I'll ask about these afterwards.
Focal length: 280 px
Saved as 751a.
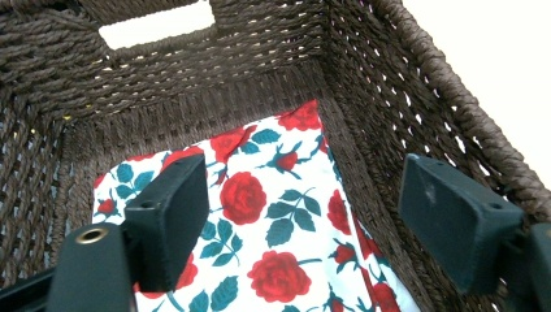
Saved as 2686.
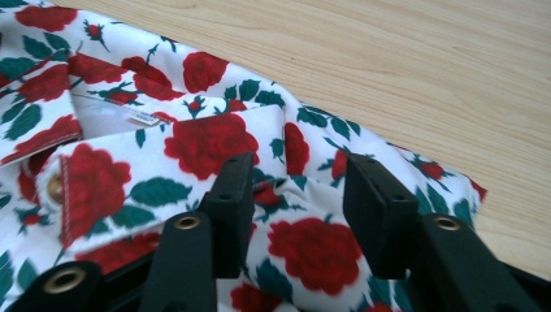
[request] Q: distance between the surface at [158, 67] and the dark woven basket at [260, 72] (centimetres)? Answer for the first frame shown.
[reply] roughly 9.0 cm
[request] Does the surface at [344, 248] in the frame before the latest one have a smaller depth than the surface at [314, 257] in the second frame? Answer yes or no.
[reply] no
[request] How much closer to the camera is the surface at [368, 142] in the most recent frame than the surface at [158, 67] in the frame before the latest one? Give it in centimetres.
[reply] 8.0 cm
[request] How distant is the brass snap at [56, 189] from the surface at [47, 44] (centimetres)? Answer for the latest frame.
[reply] roughly 11.4 cm
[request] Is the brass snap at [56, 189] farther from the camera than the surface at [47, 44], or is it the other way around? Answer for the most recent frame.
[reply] the surface at [47, 44]
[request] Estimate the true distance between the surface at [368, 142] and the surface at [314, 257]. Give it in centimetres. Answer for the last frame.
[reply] roughly 6.7 cm
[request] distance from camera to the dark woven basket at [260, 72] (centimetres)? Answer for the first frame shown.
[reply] roughly 26.5 cm
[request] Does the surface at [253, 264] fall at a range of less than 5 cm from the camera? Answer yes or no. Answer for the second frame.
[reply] no
